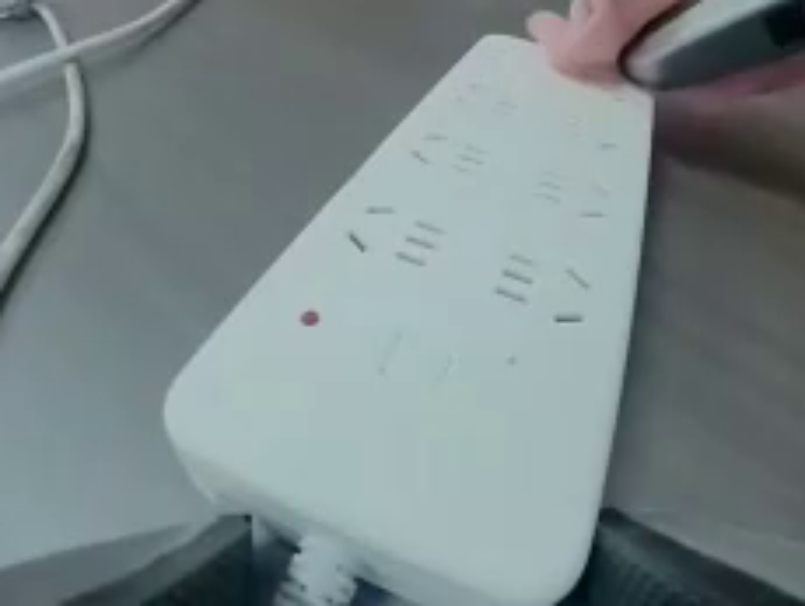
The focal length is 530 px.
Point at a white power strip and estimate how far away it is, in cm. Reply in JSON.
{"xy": [442, 299], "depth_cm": 11.9}
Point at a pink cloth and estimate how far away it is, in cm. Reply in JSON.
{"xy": [600, 12], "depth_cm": 18.9}
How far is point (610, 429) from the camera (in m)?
0.115
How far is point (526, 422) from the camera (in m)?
0.111
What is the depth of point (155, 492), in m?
0.109
